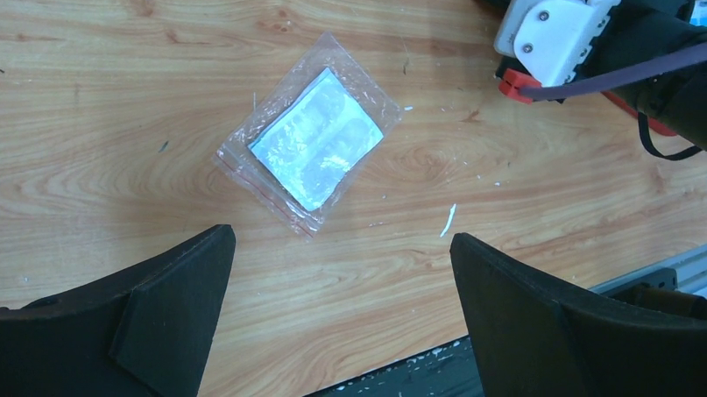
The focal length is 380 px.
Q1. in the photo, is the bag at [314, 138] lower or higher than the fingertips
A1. higher

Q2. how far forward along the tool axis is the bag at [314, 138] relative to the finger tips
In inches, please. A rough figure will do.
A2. 5 inches

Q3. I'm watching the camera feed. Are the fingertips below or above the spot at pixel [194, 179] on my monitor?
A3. below

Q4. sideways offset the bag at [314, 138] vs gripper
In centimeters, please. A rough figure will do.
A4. 2 centimeters to the left

